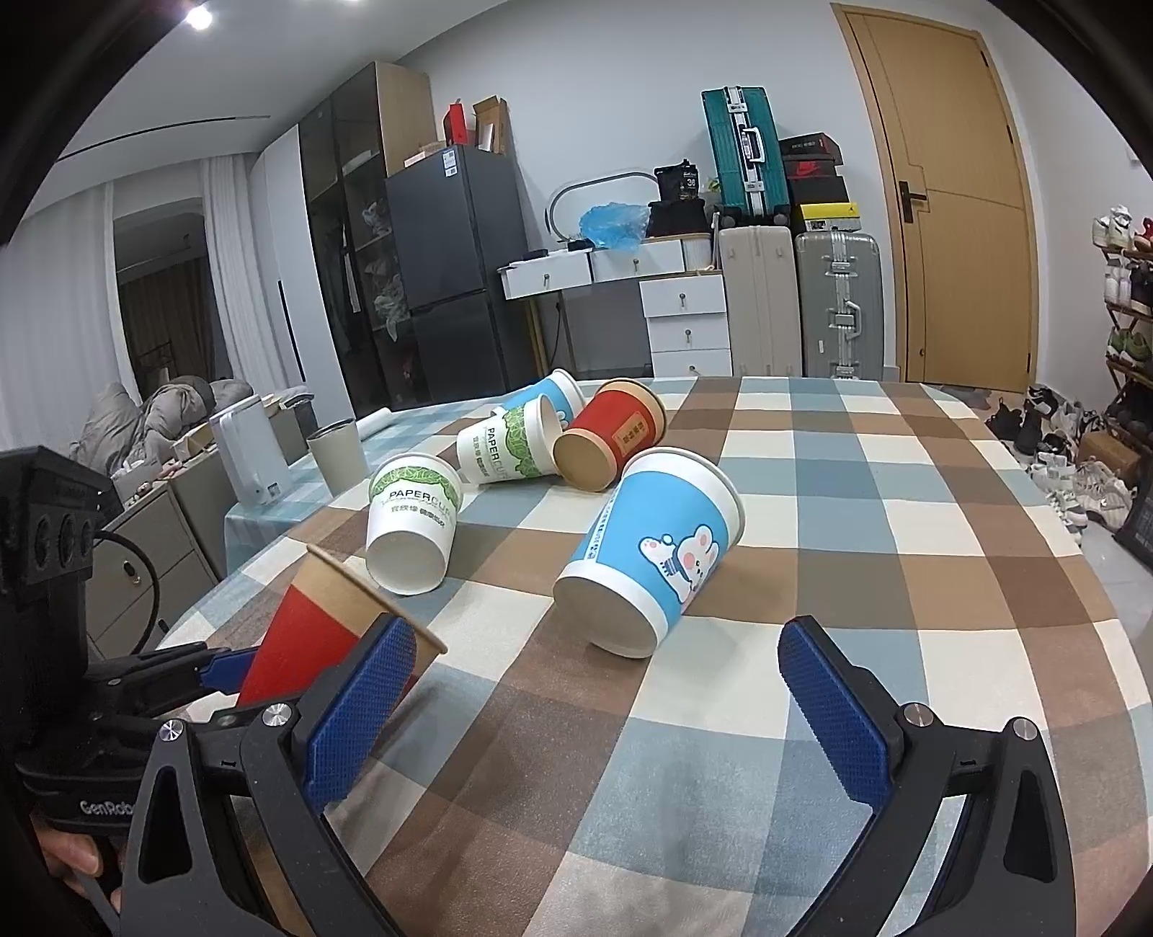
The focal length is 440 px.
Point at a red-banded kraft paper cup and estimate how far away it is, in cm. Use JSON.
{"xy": [622, 421], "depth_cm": 34.2}
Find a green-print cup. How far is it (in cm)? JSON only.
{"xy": [506, 447], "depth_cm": 36.1}
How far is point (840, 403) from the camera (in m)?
0.445
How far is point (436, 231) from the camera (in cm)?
178.9
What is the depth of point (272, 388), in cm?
256.3
